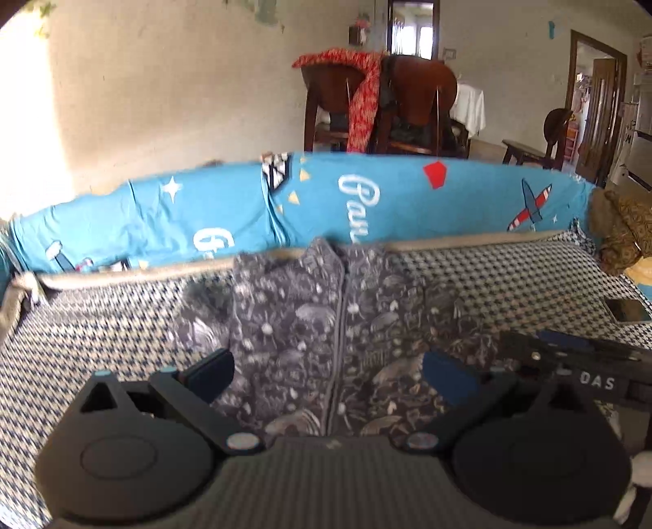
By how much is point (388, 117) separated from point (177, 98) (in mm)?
875

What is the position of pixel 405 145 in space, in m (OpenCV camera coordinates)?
(0.324, -0.598, 1.225)

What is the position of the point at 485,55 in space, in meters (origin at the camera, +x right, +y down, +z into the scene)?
(1.797, -2.636, 2.477)

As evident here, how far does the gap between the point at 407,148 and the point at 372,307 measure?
1.025 metres

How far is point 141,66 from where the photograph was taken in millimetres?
678

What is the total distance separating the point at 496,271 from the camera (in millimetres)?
548

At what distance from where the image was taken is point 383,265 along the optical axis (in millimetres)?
489

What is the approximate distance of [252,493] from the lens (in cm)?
4.3

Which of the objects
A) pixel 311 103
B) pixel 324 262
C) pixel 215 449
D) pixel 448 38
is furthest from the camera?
pixel 448 38

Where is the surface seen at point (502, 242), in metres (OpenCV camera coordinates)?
(0.401, -0.090, 0.633)

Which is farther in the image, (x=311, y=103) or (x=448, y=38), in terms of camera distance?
(x=448, y=38)

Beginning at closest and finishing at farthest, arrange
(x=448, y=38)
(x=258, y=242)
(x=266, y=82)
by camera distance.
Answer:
1. (x=258, y=242)
2. (x=266, y=82)
3. (x=448, y=38)

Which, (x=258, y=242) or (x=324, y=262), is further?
(x=258, y=242)

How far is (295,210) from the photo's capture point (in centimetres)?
55.0

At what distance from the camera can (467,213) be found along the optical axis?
0.616 metres

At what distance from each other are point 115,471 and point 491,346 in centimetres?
44.2

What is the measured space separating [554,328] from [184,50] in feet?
4.547

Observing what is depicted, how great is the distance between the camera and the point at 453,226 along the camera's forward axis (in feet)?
2.034

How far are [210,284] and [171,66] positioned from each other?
3.043ft

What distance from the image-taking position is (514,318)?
45.7cm

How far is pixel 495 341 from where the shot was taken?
0.388 metres

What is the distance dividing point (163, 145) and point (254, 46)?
2.152 ft

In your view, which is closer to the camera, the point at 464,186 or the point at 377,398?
the point at 377,398
